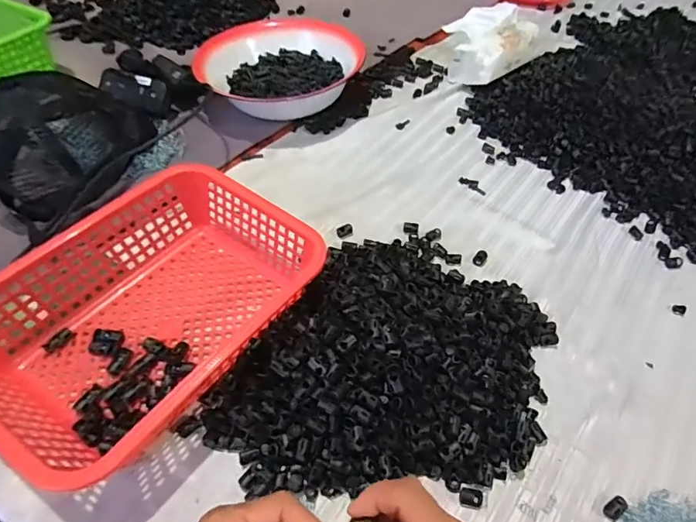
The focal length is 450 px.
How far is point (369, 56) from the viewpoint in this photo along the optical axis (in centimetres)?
83.4

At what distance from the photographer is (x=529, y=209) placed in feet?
1.987

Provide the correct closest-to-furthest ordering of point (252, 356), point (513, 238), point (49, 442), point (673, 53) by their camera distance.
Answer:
point (49, 442) → point (252, 356) → point (513, 238) → point (673, 53)

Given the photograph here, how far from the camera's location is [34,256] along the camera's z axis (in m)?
0.452

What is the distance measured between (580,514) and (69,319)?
20.73 inches

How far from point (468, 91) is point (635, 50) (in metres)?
0.387

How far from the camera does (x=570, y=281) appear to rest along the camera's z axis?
1.688 ft

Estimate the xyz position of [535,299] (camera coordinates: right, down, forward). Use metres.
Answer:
(0.221, 0.045, 0.500)

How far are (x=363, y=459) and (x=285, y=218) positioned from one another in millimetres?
256

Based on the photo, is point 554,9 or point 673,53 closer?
point 673,53

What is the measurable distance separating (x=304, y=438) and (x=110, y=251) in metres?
0.289

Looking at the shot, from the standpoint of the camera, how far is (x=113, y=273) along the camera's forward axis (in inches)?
20.21

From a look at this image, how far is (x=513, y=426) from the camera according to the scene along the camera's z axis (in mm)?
396

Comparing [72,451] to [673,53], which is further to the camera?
[673,53]

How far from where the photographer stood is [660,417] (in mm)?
418

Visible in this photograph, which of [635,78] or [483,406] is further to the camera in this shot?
[635,78]

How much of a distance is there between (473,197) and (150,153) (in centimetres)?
44.7

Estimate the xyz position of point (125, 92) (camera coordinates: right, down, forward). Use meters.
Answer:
(-0.305, -0.233, 0.683)

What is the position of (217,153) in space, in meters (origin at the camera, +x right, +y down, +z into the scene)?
(-0.178, -0.148, 0.662)

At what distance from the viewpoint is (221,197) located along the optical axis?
1.744 feet

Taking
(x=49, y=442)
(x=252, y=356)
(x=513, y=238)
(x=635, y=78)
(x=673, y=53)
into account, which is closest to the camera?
(x=49, y=442)

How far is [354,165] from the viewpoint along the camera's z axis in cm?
65.9

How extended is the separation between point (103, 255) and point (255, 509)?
1.099ft
